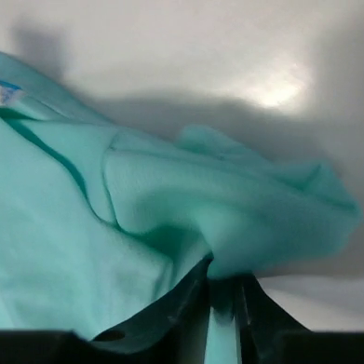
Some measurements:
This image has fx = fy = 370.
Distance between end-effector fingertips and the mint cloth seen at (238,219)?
0.031 m
